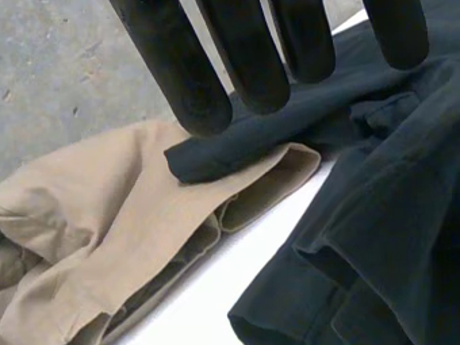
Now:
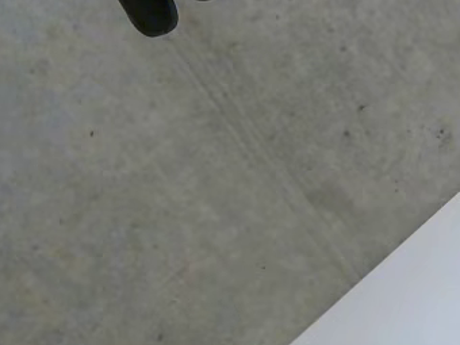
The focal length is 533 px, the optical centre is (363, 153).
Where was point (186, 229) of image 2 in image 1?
[96, 5]
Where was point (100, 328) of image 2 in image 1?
[12, 95]
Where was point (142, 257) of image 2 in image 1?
[51, 30]
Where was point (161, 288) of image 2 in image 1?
[73, 63]
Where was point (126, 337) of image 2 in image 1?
[40, 106]
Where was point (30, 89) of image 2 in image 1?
out of view
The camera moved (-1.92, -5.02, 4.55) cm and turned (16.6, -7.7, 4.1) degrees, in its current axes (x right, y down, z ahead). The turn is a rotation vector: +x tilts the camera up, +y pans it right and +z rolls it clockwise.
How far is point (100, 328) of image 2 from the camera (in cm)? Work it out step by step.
Match in image 1: (12, 95)
Lens distortion: too large to triangulate
Depth by eye ≈ 54.4 cm
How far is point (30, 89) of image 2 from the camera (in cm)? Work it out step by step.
Match in image 1: out of view, so can't triangulate
Depth by eye ≈ 54.5 cm
